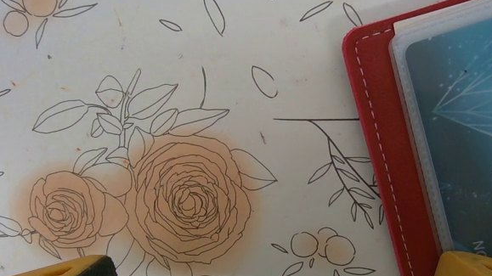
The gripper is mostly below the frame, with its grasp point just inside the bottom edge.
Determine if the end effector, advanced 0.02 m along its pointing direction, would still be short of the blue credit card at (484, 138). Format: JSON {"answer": false}
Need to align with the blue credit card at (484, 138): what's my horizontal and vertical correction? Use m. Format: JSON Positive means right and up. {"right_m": 0.054, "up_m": 0.037}
